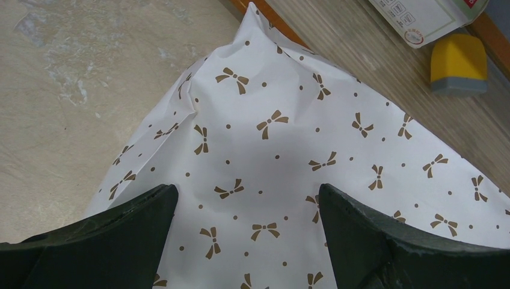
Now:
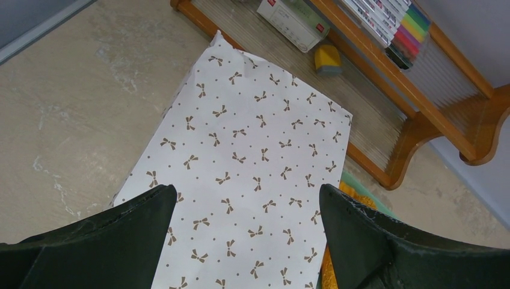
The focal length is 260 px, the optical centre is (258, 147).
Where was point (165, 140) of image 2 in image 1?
hidden
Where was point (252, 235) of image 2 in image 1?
out of view
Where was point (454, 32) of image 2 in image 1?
out of view
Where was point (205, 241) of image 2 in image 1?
out of view
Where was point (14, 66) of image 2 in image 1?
out of view
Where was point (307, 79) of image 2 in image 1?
[409, 99]
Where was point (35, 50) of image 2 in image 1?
out of view
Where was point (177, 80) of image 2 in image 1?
[164, 85]
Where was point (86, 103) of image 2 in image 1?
out of view
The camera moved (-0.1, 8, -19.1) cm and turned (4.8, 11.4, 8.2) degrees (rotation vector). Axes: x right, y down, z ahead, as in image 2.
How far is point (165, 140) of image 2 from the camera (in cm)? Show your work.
In image 1: hidden, so can't triangulate
Depth by eye ≈ 29.0 cm
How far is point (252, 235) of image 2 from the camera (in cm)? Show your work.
In image 1: out of view, so can't triangulate
Depth by eye ≈ 29.6 cm
